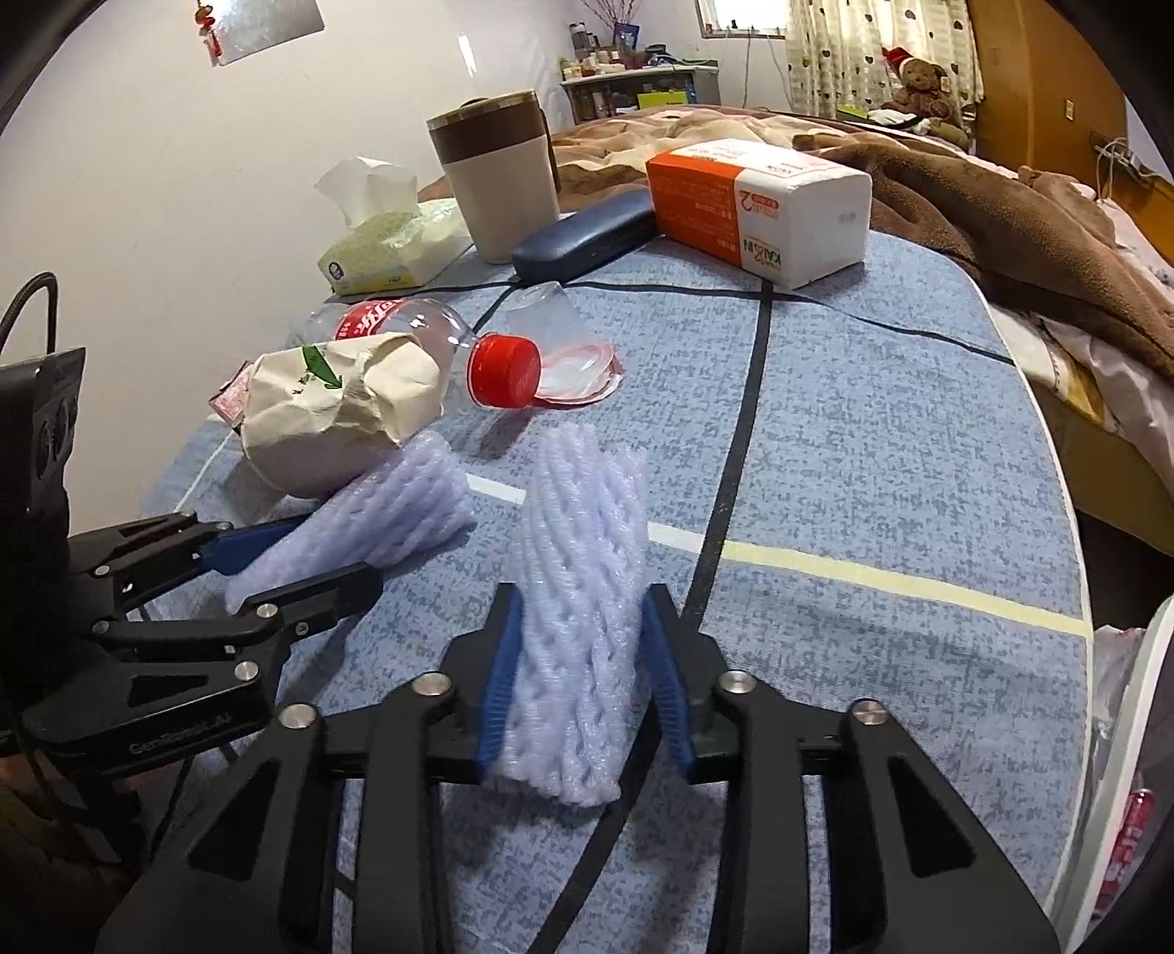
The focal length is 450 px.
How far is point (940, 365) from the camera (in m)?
0.16
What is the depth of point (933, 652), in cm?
9.4
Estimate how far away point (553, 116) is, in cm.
165.9
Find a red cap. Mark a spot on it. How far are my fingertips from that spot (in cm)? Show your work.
Where the fingertips would meet: at (579, 612), depth ≈ 12.9 cm
Red cap: at (507, 371), depth ≈ 16.6 cm
Forward = object depth − fingertip depth = 16.6 − 12.9 = 3.7 cm
Right of the fingertips ≈ -2.7 cm
Down from the fingertips ≈ -8.0 cm
Distance = √(forward² + right² + down²) = √(3.7² + (-2.7)² + (-8.0)²) = 9.2 cm
